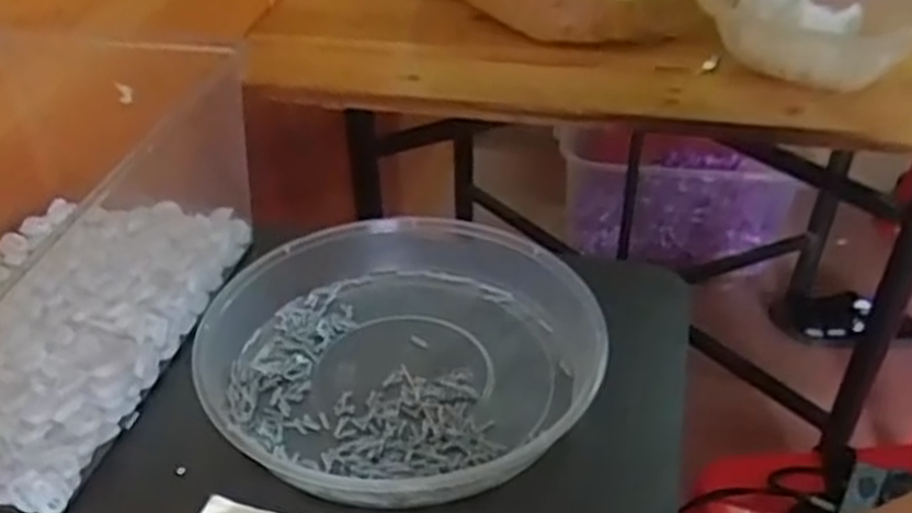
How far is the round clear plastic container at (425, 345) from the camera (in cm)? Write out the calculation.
Opposite edges: (191, 361), (609, 361)
Physical size ≈ 25.4 cm
Size in the image = 609 - 191 = 418 px
Focal length ≈ 870 px
Depth = focal length · physical size / size in the image = 870 · 25.4 / 418 = 52.9 cm
